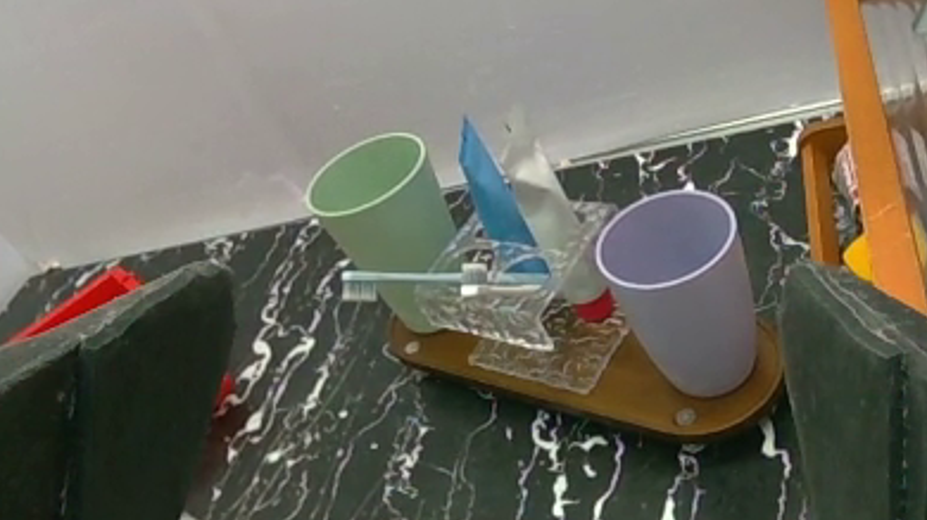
The wooden tray near column 631, row 397 lies ahead of the gripper tips, along the gripper axis, by 17 centimetres.
Measured against the claw, the lilac cup near column 700, row 333 lies right.
Relative to the jaws, the side-to-side position of the wooden tray near column 631, row 397 is 6 centimetres to the right.
